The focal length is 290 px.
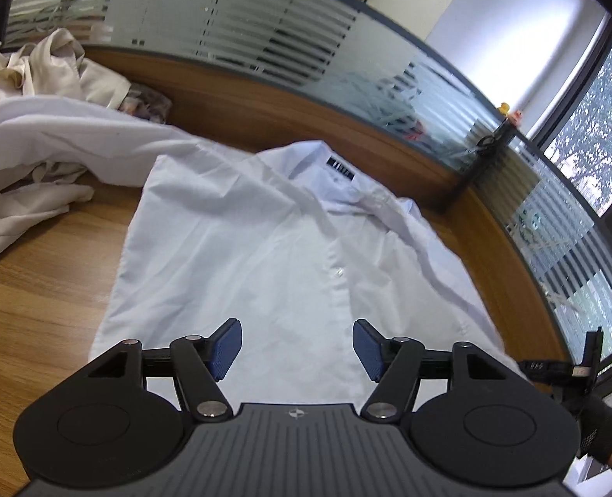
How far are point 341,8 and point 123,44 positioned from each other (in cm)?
39.7

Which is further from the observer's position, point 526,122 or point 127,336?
point 526,122

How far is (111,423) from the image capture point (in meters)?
0.04

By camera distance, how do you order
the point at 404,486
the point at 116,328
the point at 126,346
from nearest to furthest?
the point at 404,486
the point at 126,346
the point at 116,328

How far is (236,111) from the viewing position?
1.646 feet

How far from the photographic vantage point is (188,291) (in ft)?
0.92

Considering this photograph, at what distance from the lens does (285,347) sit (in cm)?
30.4

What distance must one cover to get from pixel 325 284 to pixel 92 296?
0.29m

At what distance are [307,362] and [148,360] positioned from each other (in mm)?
241

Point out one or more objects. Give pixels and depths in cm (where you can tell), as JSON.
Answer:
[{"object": "white button-up shirt", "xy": [266, 244], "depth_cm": 39.0}, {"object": "wooden desk", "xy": [45, 298]}]

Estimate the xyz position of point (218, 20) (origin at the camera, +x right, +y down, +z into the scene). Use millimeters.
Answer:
(-149, -394, 363)

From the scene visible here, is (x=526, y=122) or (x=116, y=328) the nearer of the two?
(x=116, y=328)

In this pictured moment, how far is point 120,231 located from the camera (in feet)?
0.99

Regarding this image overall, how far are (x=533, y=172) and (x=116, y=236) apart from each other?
0.86m

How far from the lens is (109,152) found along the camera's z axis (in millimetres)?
288

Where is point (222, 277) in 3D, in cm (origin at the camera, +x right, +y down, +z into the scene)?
(-9.7, 3.4, 32.4)

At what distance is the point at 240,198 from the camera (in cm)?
37.2

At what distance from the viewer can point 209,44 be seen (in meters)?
0.40
